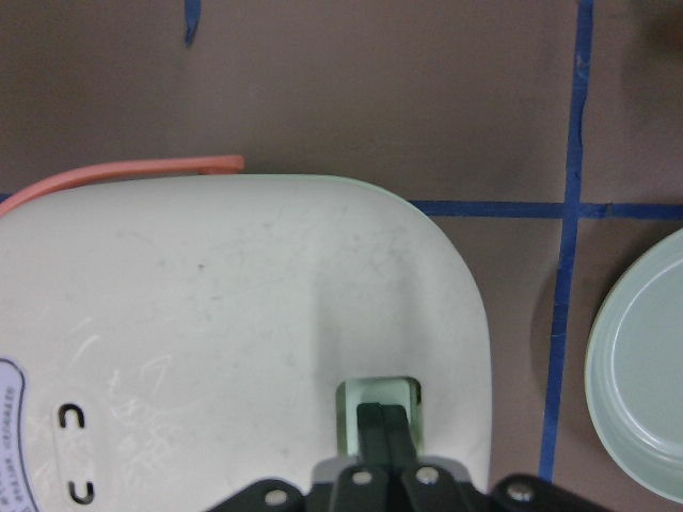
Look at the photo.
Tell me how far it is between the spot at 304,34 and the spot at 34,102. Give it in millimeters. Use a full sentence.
Measured in 3D, the distance from the spot at 304,34 to the spot at 34,102 is 181 millimeters.
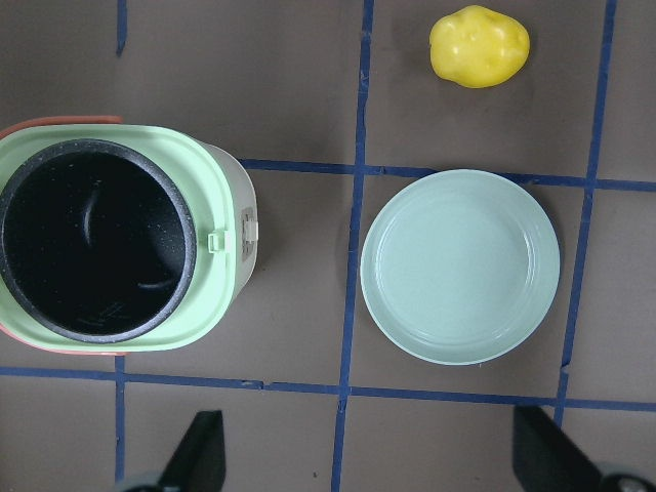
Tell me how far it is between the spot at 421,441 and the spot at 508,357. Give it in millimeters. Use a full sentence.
Measured in 3D, the distance from the spot at 421,441 to the spot at 508,357 is 135 millimeters.
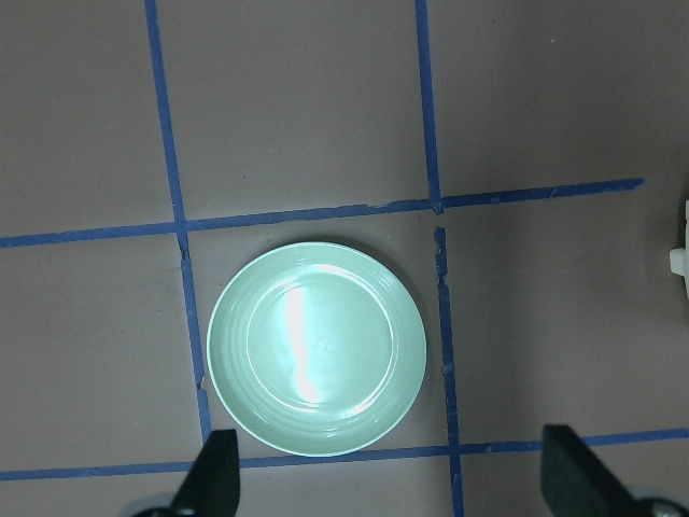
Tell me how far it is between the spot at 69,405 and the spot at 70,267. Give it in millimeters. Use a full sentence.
Measured in 3D, the distance from the spot at 69,405 to the spot at 70,267 is 141 millimeters.
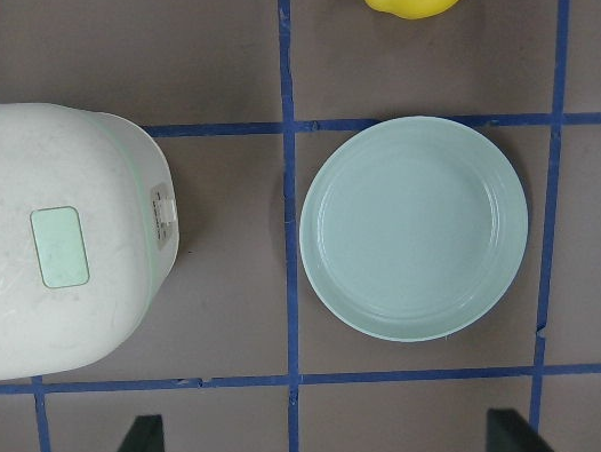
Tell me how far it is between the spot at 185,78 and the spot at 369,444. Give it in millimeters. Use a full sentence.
Measured in 3D, the distance from the spot at 185,78 to the spot at 369,444 is 393 millimeters.
